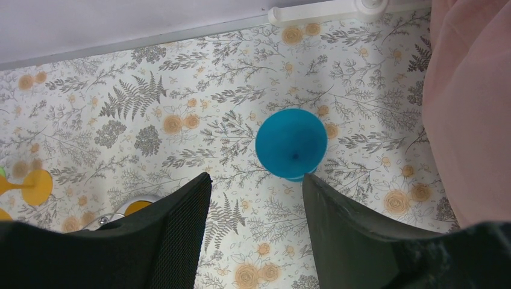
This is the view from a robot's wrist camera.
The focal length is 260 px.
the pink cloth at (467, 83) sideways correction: right: 169 millimetres
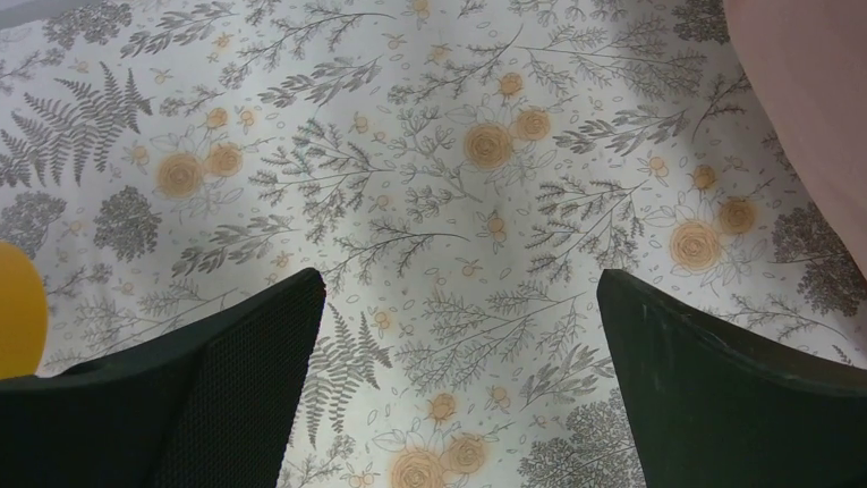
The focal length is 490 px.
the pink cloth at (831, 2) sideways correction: right: 150 millimetres
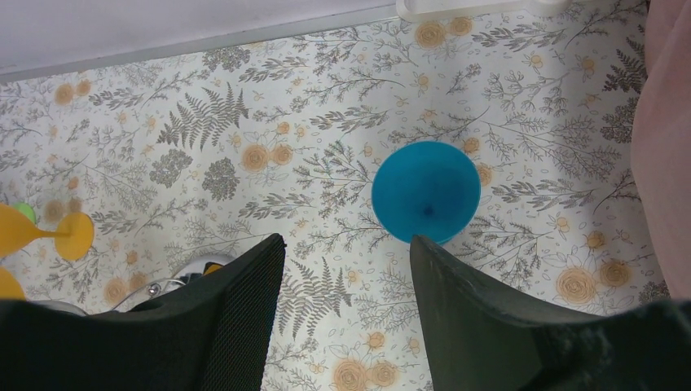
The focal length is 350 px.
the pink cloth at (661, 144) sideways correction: right: 216 millimetres
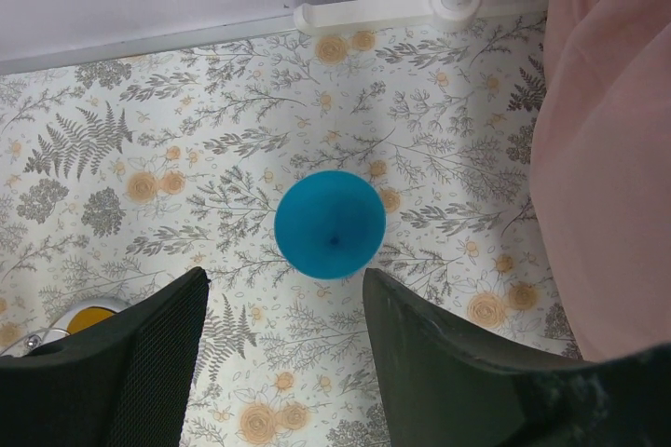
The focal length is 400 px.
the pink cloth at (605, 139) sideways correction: right: 162 millimetres
